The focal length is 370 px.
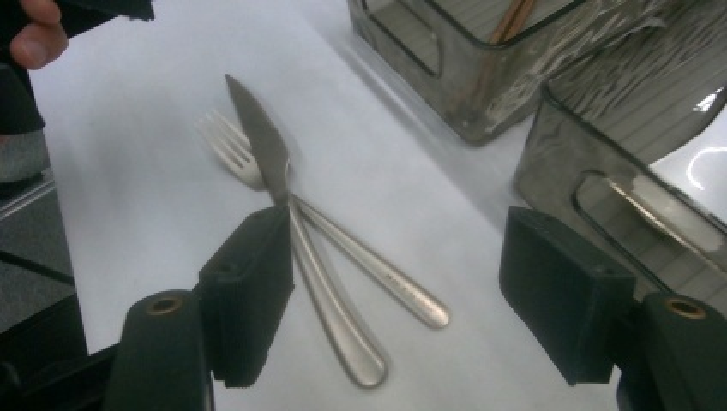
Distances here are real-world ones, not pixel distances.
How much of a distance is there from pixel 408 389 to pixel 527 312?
0.350 ft

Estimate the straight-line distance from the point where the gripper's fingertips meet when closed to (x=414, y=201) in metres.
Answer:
0.108

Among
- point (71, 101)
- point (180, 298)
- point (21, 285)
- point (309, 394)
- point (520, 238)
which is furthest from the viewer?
point (21, 285)

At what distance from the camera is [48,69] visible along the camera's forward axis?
324mm

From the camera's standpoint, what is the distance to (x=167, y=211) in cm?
24.0

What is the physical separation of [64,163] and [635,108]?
0.387 m

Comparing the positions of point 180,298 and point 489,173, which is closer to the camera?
point 180,298

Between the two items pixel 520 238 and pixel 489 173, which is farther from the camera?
pixel 489 173

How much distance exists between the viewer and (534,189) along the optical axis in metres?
0.191

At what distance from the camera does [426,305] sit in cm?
19.0

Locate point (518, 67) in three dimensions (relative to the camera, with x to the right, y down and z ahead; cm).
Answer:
(7.3, -6.5, 17.4)

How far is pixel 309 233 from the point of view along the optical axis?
218mm

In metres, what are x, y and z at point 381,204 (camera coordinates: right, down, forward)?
(0.011, -0.001, 0.220)

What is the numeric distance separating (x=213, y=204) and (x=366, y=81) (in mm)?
134

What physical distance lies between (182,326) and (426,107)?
0.709ft

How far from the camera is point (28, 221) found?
106.0 centimetres

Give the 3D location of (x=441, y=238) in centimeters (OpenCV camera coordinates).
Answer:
(4.3, 1.8, 20.5)

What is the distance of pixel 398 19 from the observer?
284 mm

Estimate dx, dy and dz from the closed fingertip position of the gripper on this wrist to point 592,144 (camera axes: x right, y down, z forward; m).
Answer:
(0.075, -0.029, 0.023)

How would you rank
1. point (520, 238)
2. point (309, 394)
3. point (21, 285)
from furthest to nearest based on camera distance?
point (21, 285) > point (309, 394) > point (520, 238)

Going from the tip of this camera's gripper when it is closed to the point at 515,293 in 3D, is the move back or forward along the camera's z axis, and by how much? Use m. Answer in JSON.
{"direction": "back", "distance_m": 0.018}

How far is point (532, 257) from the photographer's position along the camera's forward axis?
86 mm

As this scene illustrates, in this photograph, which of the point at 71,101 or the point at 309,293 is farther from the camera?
the point at 71,101

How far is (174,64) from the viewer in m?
0.303

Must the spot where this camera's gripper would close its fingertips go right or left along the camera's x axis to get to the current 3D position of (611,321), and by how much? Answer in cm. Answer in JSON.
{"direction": "right", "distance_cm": 3.7}

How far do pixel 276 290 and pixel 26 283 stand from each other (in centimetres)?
126.5

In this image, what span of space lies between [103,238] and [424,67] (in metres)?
0.229
